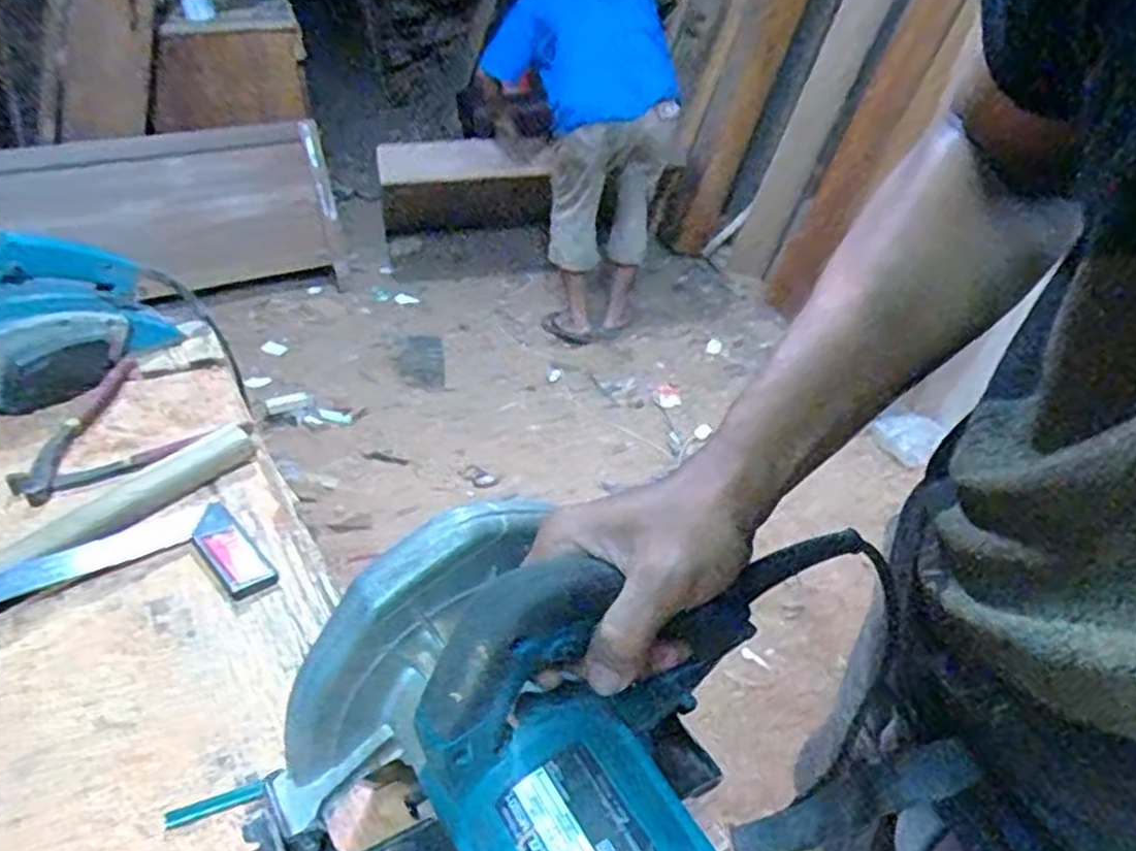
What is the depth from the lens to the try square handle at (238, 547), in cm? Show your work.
Edges: (206, 507), (267, 588)
Physical span parallel to the image plane: about 9.2 cm
Span in the image = sqrt((267 - 206)^2 + (588 - 507)^2) = 101 px
Focal length: about 820 px
Distance = focal length * physical span / span in the image = 820 * 9.2 / 101 = 74.7 cm
